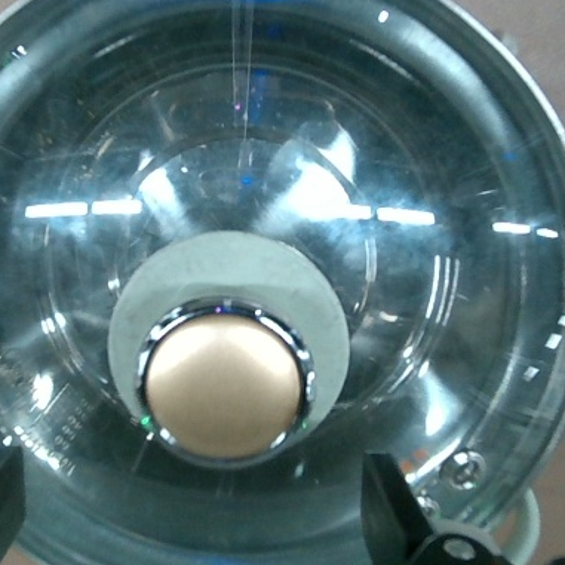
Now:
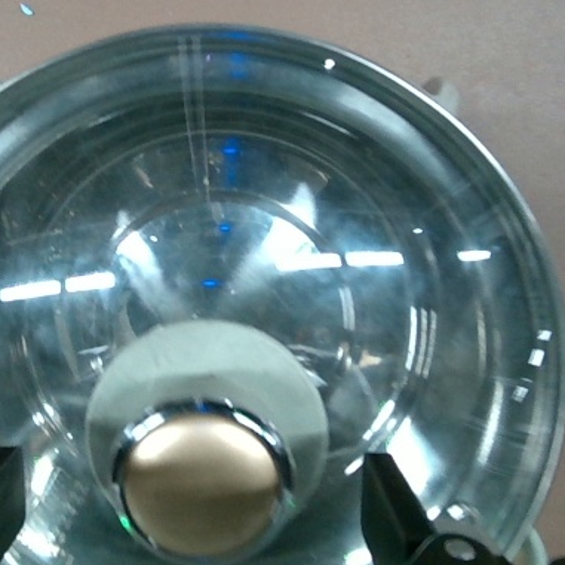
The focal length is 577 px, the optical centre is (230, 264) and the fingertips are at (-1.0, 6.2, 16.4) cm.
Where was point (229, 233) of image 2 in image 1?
[262, 172]
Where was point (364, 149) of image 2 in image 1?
[411, 97]
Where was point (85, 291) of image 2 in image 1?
[111, 215]
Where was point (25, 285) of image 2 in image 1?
[52, 203]
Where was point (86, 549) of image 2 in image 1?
[88, 461]
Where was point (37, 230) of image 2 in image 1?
[70, 149]
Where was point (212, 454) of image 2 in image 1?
[236, 356]
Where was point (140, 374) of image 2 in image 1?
[170, 278]
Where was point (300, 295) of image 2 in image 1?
[325, 244]
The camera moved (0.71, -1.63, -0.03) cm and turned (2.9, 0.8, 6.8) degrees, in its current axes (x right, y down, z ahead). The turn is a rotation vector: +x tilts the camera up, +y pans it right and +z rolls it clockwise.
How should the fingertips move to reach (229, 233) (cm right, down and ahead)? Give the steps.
In image 1: (262, 172)
Lens distortion: small
Without the rotation = (262, 172) rotated by (-2.9, -0.8, -6.8) degrees = (244, 199)
Parallax in y = 199 - 233 = -34 px
Pixels from centre = 199 - 264 = -65 px
Depth = (focal length · move down - pixels from centre · move ahead) / parallax = (577 · (-1.63) - (-65) · (-0.03)) / (-34) = (-940.51 - 1.95) / (-34) = -942.46 / (-34) = 27.7 cm
Right of the camera = (x - centre x) · depth / focal length = (229 - 230) · 27.7 / 577 = 0.0 cm
Down from the camera = (y - centre y) · depth / focal length = (233 - 264) · 27.7 / 577 = -1.5 cm
From the fingertips = (right, down, depth) - fingertips = (0.0, -1.5, 27.7) - (-1.0, 6.2, 16.4) = (1.0, -7.7, 11.3) cm
If I closed now, would that point be between the fingertips? no
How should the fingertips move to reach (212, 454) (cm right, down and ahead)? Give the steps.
In image 1: (236, 356)
Lens distortion: small
Without the rotation = (236, 356) rotated by (-2.9, -0.8, -6.8) degrees = (241, 385)
Parallax in y = 385 - 454 = -69 px
Pixels from centre = 385 - 264 = 121 px
Depth = (focal length · move down - pixels from centre · move ahead) / parallax = (577 · (-1.63) - 121 · (-0.03)) / (-69) = (-940.51 - (-3.63)) / (-69) = -936.88 / (-69) = 13.6 cm
Right of the camera = (x - centre x) · depth / focal length = (212 - 230) · 13.6 / 577 = -0.4 cm
Down from the camera = (y - centre y) · depth / focal length = (454 - 264) · 13.6 / 577 = 4.5 cm
From the fingertips = (right, down, depth) - fingertips = (-0.4, 4.5, 13.6) - (-1.0, 6.2, 16.4) = (0.6, -1.7, -2.8) cm
If I closed now, would that point be between the fingertips? no
